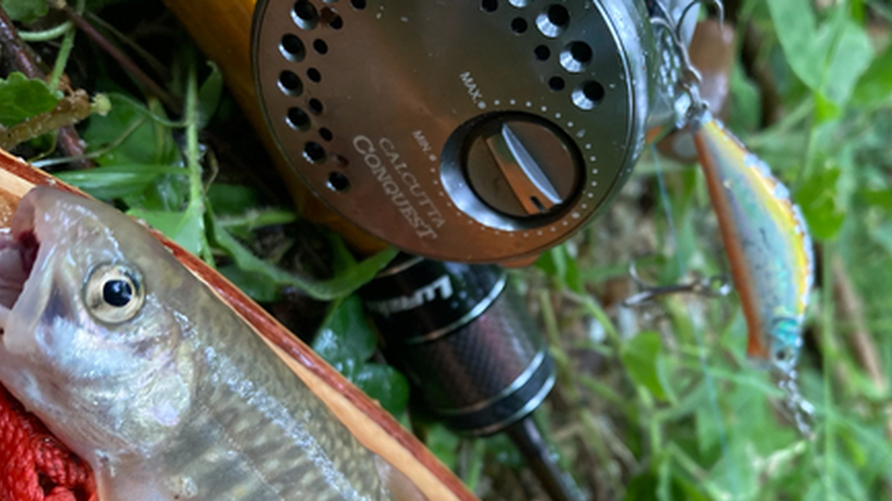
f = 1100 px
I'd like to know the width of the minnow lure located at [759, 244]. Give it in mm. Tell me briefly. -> About 12 millimetres, judging by the image.
